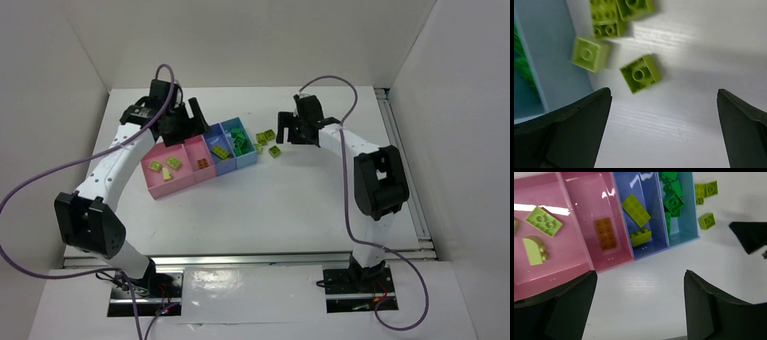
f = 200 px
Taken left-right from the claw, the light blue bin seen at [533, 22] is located 12.7 centimeters left.
